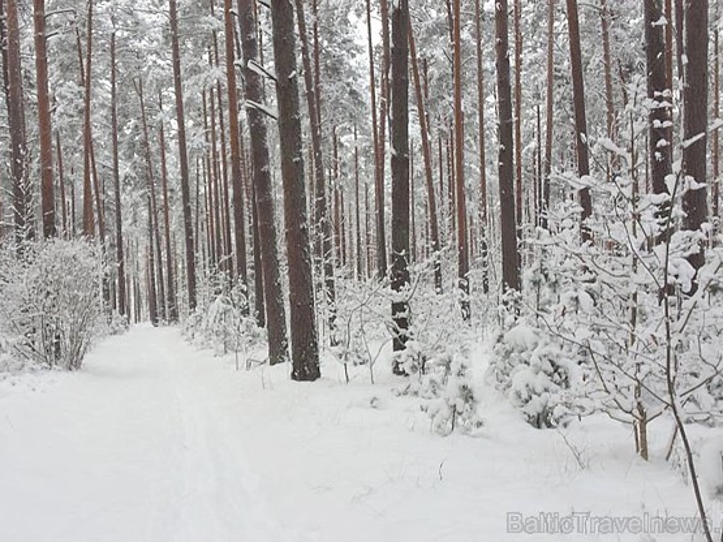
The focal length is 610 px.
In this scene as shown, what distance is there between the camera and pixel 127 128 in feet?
100

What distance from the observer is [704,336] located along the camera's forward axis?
217 inches

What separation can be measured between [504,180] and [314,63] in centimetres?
824

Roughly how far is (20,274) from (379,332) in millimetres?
6798

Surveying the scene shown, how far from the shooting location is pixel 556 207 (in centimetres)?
776

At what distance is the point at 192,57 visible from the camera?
74.5ft

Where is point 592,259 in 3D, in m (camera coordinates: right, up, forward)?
(1.64, 0.08, 4.48)

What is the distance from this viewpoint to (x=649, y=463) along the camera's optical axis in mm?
4731

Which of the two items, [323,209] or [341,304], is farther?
[323,209]

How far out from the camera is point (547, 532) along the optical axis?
363 centimetres

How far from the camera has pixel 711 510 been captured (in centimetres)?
361

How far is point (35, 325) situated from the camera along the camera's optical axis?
10826mm

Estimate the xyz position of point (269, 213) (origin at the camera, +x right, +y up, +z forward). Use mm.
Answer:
(-1673, 1045, 10860)

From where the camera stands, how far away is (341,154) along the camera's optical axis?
31.0 metres

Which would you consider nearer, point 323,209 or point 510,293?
point 510,293

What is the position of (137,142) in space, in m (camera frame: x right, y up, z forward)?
(-11.09, 6.35, 29.34)

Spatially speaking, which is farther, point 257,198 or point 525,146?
point 525,146

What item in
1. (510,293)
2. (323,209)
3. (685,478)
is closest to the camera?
(685,478)

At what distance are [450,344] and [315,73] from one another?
11.5 meters

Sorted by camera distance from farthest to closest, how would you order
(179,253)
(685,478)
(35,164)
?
(179,253)
(35,164)
(685,478)

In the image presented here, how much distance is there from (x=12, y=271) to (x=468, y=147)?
21.7 metres

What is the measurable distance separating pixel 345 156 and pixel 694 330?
91.3ft

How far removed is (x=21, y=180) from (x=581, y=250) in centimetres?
1144
